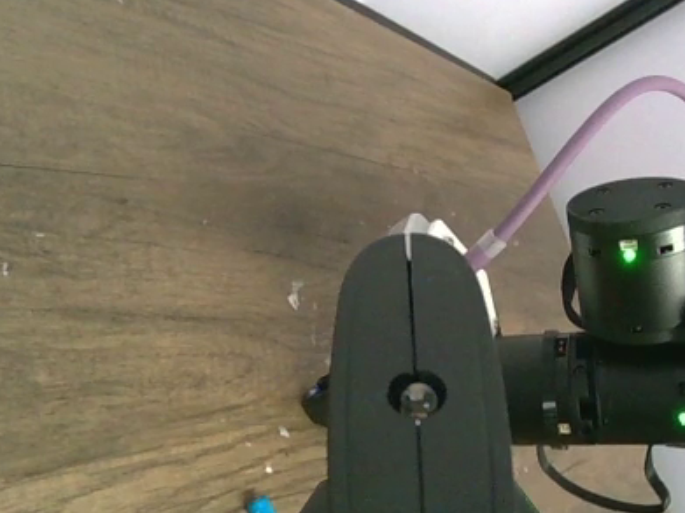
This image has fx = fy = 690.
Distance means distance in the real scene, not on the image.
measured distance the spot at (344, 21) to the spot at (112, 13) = 25.9 cm.
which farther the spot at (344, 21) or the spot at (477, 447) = The spot at (344, 21).
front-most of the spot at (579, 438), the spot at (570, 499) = The spot at (579, 438).
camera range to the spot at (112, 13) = 41.3 cm.
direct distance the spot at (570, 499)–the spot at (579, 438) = 29.4 cm.
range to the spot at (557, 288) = 73.9 cm.
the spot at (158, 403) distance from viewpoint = 32.7 cm.
